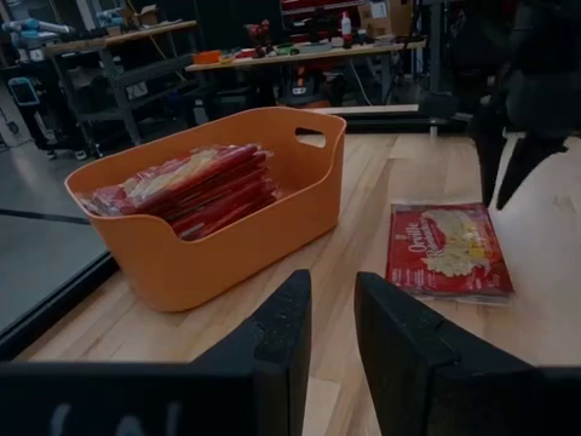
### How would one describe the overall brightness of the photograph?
Dim and rather dark

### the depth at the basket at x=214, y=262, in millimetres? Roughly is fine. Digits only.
362

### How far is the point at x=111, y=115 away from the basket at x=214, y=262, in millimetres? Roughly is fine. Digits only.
3364

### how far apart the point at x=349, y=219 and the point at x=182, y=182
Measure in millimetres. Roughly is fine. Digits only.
204

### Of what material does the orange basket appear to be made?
The orange basket appears to be made of plastic.

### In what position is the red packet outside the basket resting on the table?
The red packet is lying flat on the table.

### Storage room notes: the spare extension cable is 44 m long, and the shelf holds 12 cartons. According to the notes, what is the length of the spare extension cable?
44 m

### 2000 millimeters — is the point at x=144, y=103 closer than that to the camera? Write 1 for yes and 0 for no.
0

